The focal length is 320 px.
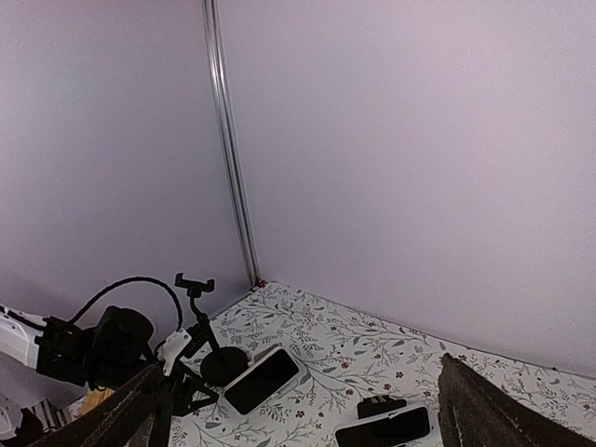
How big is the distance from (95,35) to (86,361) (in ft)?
2.179

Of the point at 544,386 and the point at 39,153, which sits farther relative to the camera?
the point at 39,153

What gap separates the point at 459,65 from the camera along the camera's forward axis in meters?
0.446

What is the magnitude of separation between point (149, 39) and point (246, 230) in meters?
0.612

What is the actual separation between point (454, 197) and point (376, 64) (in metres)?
0.290

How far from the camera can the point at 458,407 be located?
0.078 meters

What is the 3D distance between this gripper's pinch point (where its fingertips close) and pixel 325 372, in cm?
58.2

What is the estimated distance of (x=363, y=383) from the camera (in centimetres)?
56.8

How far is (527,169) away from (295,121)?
501 mm

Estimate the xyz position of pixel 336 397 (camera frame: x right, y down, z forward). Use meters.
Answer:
(0.071, 0.337, 0.544)

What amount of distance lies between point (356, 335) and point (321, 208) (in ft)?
1.028

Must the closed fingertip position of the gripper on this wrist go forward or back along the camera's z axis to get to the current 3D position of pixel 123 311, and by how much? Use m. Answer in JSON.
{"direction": "forward", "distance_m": 0.280}

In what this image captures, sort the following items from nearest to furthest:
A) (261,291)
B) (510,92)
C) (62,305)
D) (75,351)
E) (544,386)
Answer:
(75,351) → (510,92) → (544,386) → (62,305) → (261,291)

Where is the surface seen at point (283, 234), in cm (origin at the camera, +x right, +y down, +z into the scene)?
(-4.4, 3.5, 87.6)

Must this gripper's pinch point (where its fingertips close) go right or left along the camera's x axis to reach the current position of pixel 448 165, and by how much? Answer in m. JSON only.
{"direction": "right", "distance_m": 0.268}

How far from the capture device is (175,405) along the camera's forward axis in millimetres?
390

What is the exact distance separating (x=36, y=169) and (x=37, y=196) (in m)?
0.057

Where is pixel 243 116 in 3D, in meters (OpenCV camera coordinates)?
(-0.151, -0.281, 0.815)

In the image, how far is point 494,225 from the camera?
0.504 metres

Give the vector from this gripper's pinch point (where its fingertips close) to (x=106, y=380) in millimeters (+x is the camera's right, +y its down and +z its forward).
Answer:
(-263, 163, 246)

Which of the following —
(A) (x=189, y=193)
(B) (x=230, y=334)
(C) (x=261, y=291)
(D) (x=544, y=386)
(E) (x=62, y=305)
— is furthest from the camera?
(C) (x=261, y=291)

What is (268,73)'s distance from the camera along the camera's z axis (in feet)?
2.326

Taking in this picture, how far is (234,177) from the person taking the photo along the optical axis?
35.37 inches

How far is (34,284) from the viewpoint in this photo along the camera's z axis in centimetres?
51.8

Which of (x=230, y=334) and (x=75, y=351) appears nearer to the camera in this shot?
(x=75, y=351)

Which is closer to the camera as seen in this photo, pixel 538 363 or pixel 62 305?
pixel 538 363

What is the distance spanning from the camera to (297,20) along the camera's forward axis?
0.604 meters
